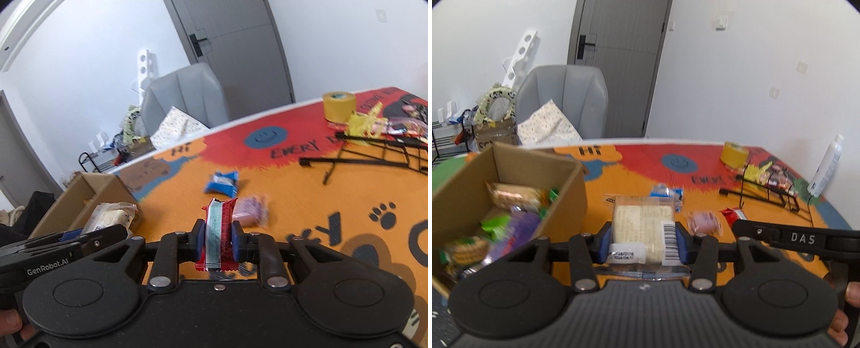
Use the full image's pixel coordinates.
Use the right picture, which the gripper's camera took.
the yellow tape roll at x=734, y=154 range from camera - 52.5 cm
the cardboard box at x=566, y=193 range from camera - 19.5 cm
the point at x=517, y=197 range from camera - 23.6 cm
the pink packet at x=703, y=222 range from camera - 30.1 cm
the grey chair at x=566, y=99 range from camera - 91.9 cm
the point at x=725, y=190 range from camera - 41.1 cm
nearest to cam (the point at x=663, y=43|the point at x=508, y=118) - The point at x=508, y=118
